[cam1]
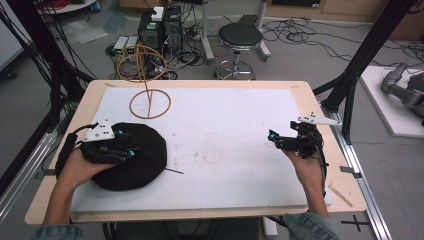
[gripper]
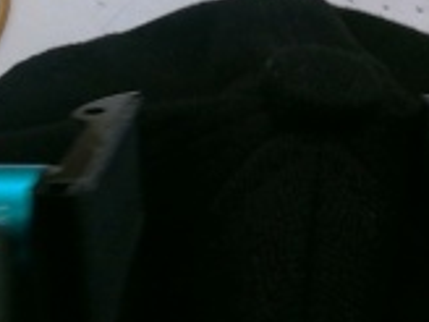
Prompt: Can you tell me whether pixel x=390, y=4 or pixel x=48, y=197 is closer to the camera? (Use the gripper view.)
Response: Pixel x=48, y=197 is closer to the camera.

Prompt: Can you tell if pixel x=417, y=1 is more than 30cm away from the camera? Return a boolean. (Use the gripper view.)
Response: False

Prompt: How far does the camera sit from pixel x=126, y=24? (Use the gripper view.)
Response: 25.2cm from the camera.

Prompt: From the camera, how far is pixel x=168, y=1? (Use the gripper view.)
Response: 25.6cm.

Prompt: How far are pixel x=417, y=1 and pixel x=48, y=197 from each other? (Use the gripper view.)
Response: My estimate is 20.8cm.

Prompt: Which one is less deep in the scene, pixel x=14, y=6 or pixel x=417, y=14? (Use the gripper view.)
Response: Pixel x=417, y=14 is nearer.

